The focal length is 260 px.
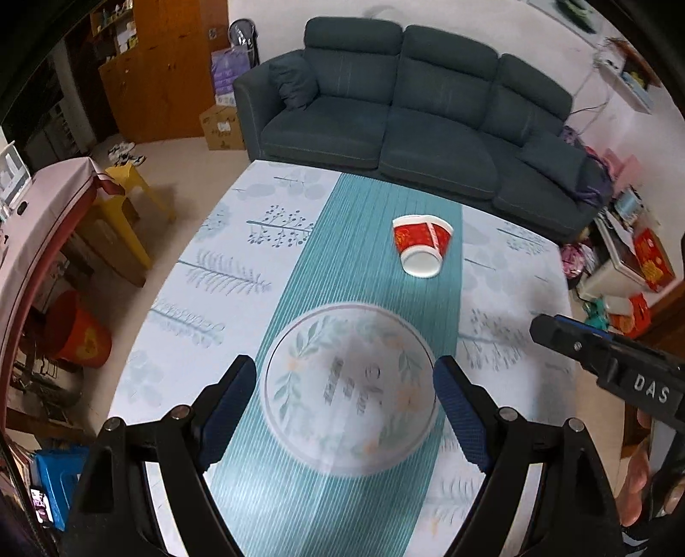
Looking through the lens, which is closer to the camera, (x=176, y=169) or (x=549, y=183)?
(x=549, y=183)

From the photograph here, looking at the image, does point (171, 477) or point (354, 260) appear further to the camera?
point (354, 260)

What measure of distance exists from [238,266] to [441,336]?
279 mm

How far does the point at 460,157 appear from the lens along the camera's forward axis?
101.8cm

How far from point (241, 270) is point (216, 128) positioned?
167.2 cm

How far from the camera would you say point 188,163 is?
1.502m

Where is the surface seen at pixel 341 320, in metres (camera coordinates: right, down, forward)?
(0.000, 0.035, 0.309)

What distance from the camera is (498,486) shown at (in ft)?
0.144

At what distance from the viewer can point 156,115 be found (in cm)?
145.6

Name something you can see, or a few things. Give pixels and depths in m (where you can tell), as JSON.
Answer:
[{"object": "dark blue-grey sofa", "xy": [407, 111], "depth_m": 1.239}, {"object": "red bucket", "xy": [79, 330]}, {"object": "table", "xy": [206, 274], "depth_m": 0.330}]

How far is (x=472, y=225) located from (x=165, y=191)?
5.764 ft

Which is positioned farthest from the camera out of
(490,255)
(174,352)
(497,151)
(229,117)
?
(229,117)

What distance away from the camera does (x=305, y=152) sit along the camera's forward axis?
1.093 meters

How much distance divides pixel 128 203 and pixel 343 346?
157.4 centimetres

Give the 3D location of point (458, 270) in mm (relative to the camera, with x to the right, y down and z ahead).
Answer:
(170, -30, 355)

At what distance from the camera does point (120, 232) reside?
2.811ft

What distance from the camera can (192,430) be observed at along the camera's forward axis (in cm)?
6.5

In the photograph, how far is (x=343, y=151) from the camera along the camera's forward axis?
3.470ft
